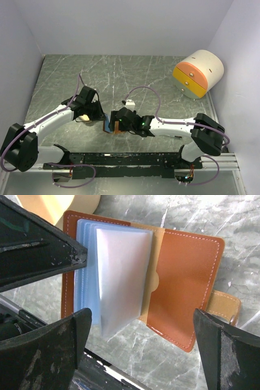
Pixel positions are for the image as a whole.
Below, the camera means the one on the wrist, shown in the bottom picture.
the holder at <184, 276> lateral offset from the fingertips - Right: 4 cm.
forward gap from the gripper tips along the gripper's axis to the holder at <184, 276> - 3 cm.
